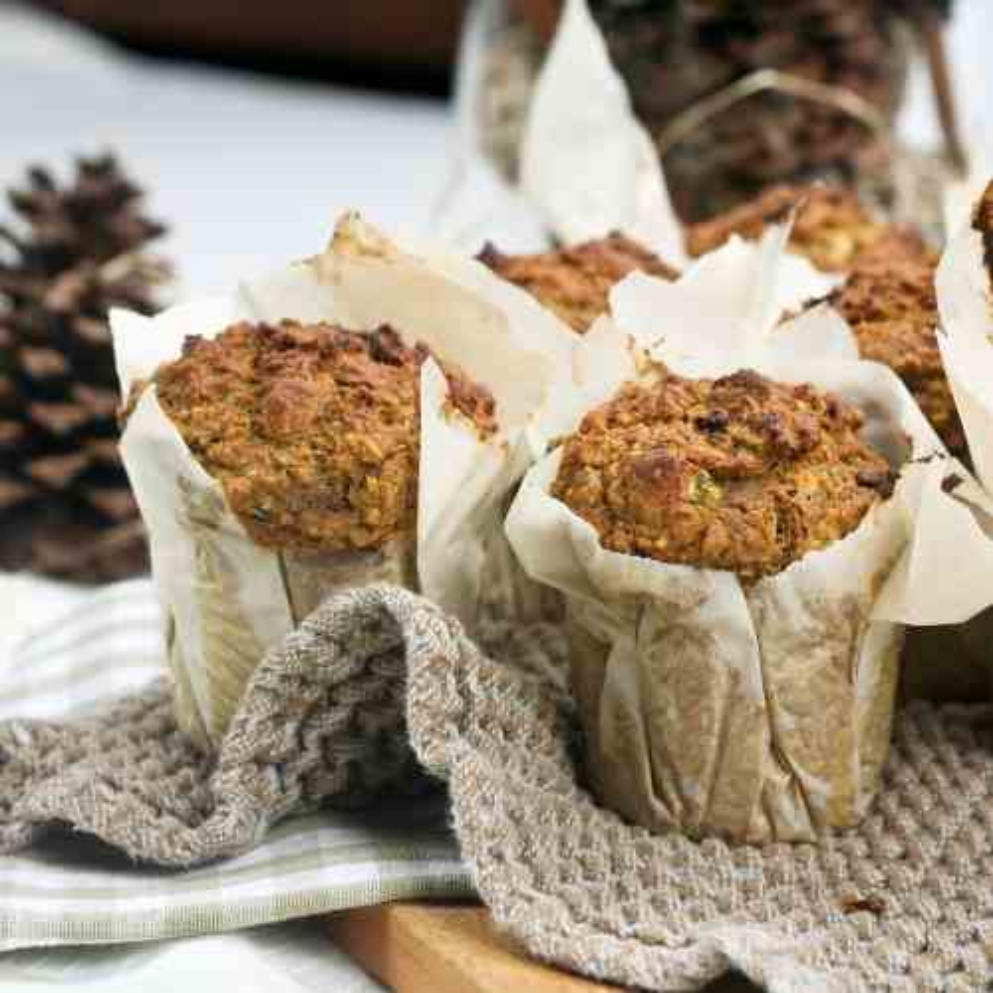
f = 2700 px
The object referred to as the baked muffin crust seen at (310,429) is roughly 0.068 m long.
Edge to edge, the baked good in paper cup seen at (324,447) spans 0.087 m.
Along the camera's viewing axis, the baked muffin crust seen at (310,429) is 0.546 m out.
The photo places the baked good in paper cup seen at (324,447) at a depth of 0.544 m.
